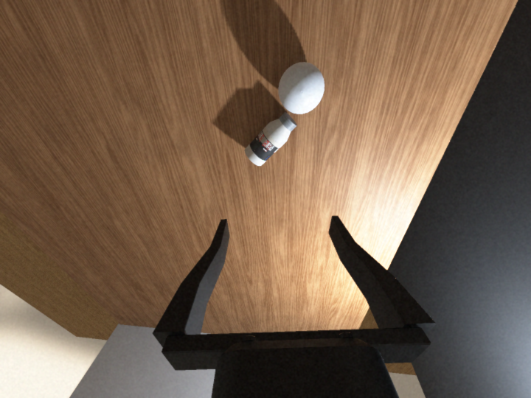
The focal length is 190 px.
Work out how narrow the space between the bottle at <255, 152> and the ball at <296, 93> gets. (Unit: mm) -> 8
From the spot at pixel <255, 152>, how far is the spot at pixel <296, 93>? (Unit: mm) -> 116
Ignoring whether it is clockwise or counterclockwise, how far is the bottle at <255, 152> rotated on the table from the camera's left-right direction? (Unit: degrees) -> 47
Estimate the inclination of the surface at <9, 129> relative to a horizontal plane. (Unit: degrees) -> 0
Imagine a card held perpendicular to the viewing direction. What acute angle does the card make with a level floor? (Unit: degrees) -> 35
